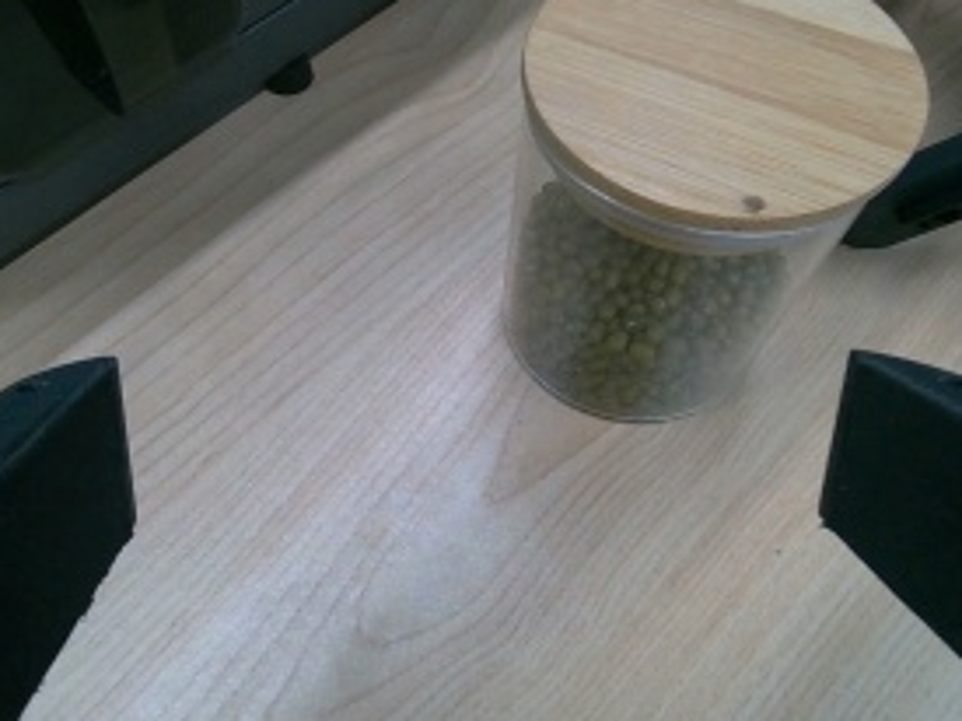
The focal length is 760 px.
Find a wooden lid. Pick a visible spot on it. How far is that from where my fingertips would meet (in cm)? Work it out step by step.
Where the fingertips would meet: at (464, 384), depth ~ 11.2 cm
Wooden lid: at (725, 96), depth ~ 12.5 cm
Ahead = object depth - fingertip depth = 12.5 - 11.2 = 1.3 cm
Right of the fingertips ~ 4.4 cm
Down from the fingertips ~ -4.7 cm
Straight-line distance = sqrt(ahead**2 + right**2 + down**2) = sqrt(1.3**2 + 4.4**2 + (-4.7)**2) = 6.6 cm
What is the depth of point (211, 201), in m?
0.219
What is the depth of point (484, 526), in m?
0.170
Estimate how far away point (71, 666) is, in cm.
15.7
